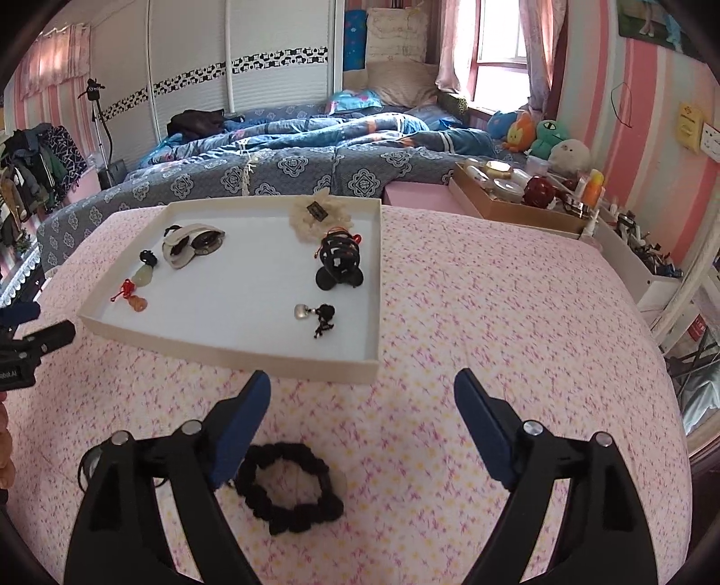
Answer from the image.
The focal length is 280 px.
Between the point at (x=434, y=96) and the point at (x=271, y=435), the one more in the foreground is the point at (x=271, y=435).
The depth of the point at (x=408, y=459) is 0.161 m.
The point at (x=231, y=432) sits 0.074 m from the camera.
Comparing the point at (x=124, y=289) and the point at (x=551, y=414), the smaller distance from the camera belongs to the point at (x=551, y=414).
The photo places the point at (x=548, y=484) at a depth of 0.045 m.
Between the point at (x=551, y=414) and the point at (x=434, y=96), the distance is 2.406 m.
